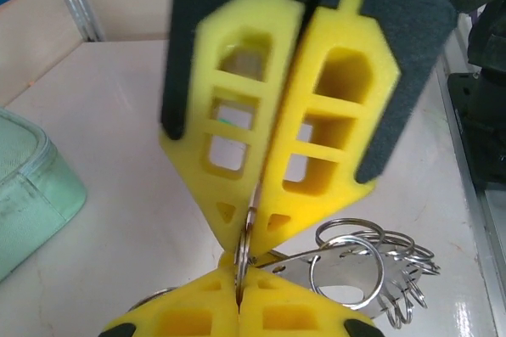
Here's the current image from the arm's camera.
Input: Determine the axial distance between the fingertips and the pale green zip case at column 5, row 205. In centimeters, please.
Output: The forward offset of the pale green zip case at column 5, row 205 from the gripper's fingertips along the gripper's pointing direction is 19.0 cm.
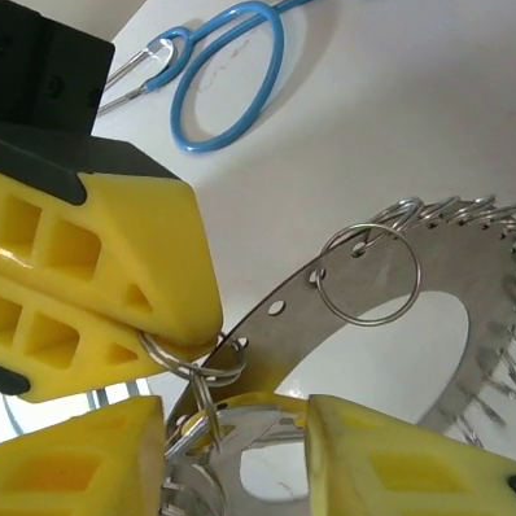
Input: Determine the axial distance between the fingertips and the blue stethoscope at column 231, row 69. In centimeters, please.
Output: The forward offset of the blue stethoscope at column 231, row 69 from the gripper's fingertips along the gripper's pointing direction is 37.4 cm.
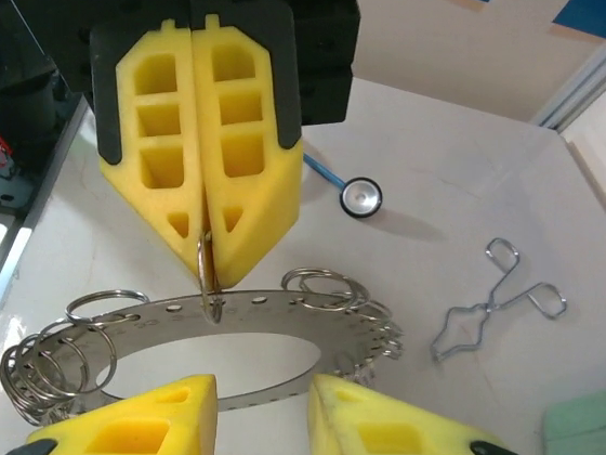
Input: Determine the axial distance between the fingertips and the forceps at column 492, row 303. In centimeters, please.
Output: The forward offset of the forceps at column 492, row 303 from the gripper's fingertips along the gripper's pointing direction is 29.7 cm.
